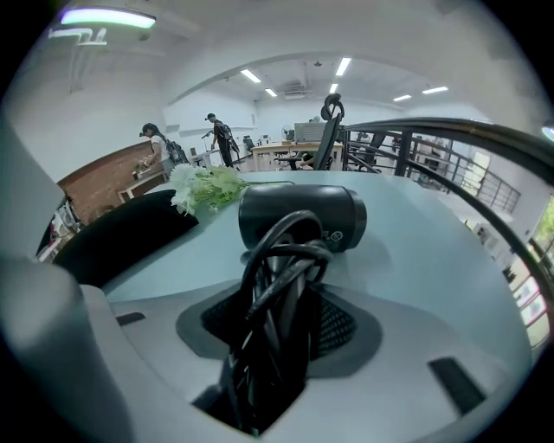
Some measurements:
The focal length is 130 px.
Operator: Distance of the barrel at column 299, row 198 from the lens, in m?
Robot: 0.116 m
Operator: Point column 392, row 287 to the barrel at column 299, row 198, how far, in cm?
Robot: 12.5 cm
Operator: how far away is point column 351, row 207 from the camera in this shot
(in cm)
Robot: 11.0 cm
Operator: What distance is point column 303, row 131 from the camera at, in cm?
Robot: 148.1 cm
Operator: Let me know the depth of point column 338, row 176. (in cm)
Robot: 36.1 cm
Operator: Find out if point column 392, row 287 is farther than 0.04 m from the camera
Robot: yes
